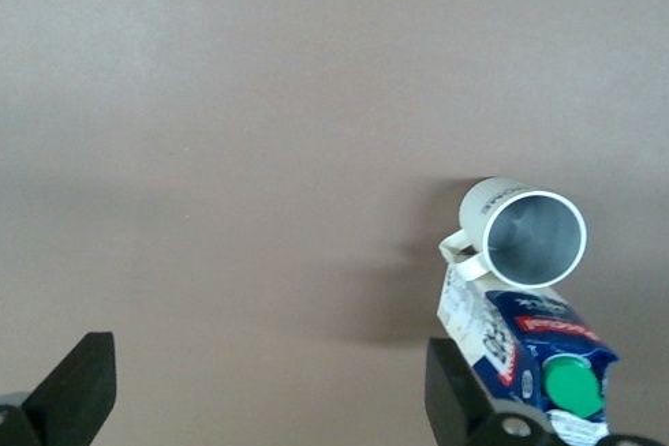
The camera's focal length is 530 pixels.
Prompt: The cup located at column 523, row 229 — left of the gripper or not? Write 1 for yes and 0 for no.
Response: 0

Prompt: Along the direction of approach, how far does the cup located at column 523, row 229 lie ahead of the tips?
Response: about 35.0 centimetres

